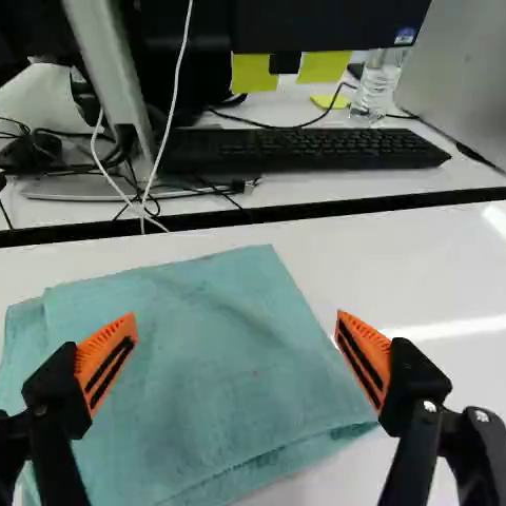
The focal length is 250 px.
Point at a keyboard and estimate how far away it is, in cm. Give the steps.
Pixel: (299, 150)
Edges: (164, 154), (430, 143)
Apparent size = √((430 - 164)² + (154 - 143)²) = 266 px
Physical size ≈ 42.3 cm
Distance from the camera = focal length × physical size / apparent size = 250 × 42.3 / 266 = 39.8 cm
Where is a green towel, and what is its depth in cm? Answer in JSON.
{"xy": [203, 307], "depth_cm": 22.2}
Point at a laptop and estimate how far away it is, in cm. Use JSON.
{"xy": [489, 83], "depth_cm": 37.0}
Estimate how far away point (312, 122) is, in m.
0.494
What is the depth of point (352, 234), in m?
0.309
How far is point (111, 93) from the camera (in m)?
0.264
